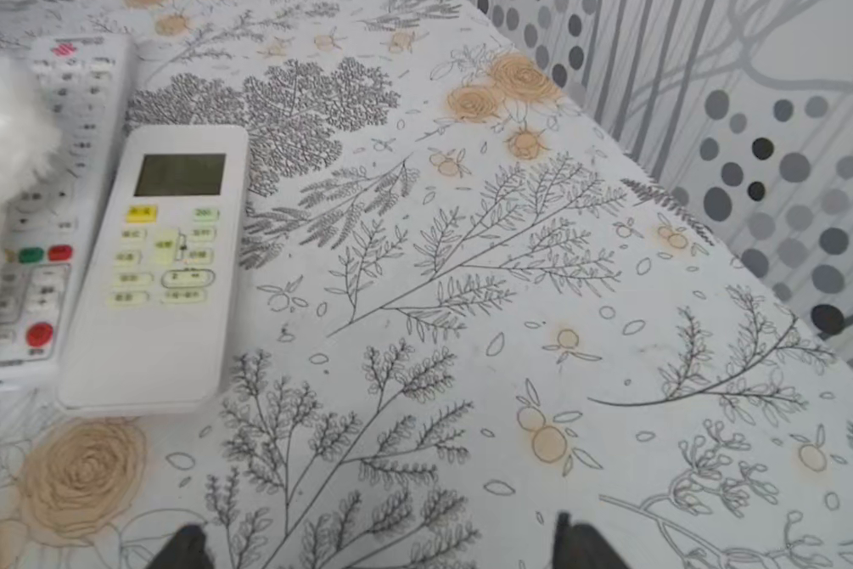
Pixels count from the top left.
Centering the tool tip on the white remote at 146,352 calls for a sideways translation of 83 mm to the left.
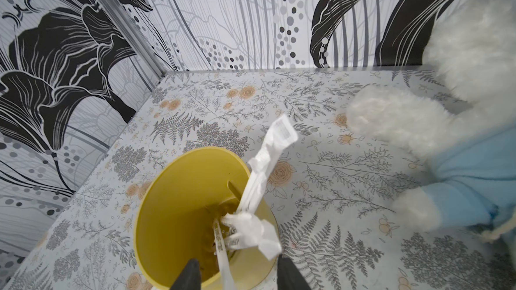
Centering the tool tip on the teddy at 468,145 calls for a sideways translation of 227 mm to the right.
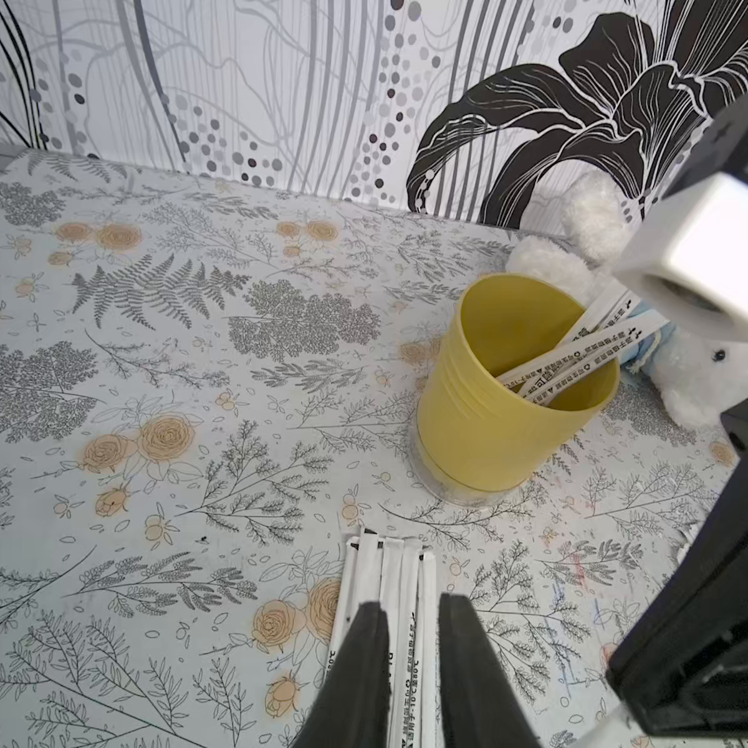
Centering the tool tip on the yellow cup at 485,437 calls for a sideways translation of 51 mm to the right.
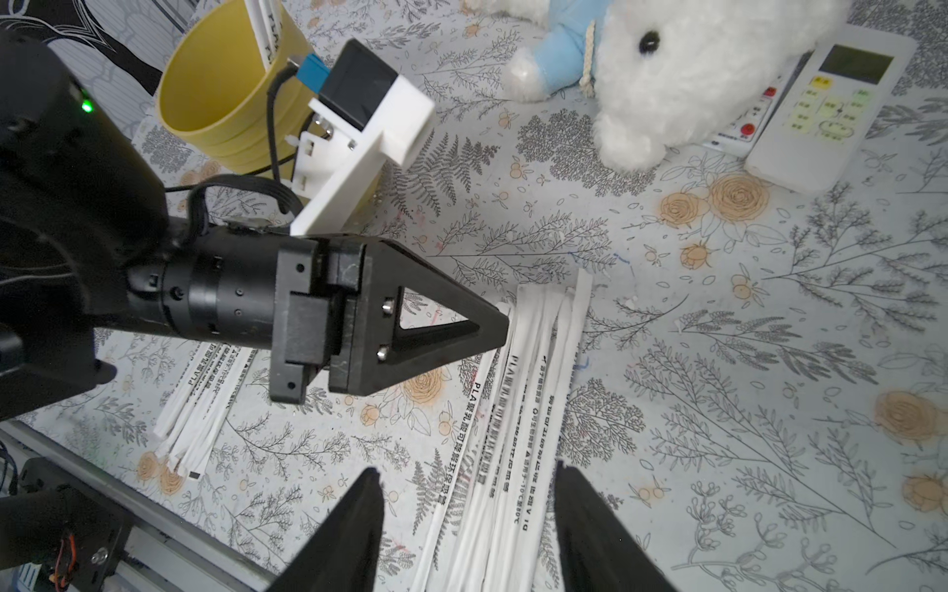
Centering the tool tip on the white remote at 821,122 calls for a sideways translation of 252 mm to the right.
